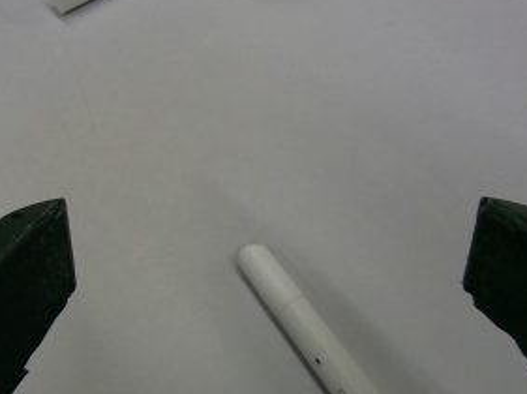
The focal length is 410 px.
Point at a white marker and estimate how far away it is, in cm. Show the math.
Location: (353, 391)
Edges: (297, 342), (324, 321)
Size in pixels = sqrt((324 - 297)^2 + (342 - 321)^2) = 34 px
Real size: about 1.1 cm
Distance from the camera = focal length * real size / size in pixels = 410 * 1.1 / 34 = 13.3 cm
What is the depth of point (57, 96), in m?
0.225
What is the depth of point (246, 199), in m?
0.178
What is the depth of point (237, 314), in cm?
15.2
